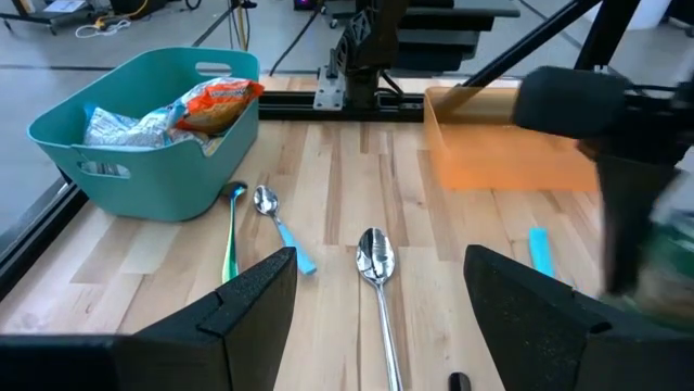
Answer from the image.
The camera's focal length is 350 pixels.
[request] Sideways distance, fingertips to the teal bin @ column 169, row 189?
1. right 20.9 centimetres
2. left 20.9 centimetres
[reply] 2. left 20.9 centimetres
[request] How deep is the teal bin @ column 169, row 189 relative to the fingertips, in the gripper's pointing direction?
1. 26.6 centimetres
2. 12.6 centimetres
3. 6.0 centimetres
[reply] 1. 26.6 centimetres
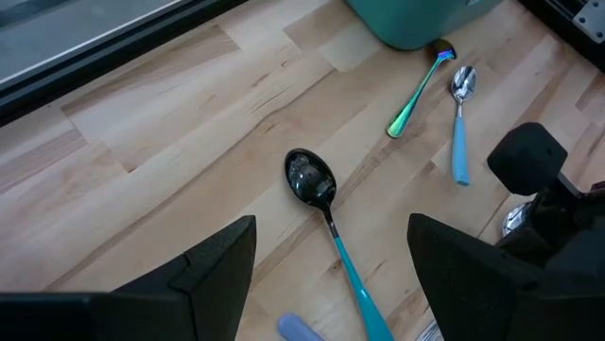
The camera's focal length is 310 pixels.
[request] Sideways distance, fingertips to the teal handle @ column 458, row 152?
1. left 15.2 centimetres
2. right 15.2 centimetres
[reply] 2. right 15.2 centimetres
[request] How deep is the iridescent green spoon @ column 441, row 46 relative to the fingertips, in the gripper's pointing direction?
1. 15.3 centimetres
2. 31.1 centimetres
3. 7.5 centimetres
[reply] 2. 31.1 centimetres
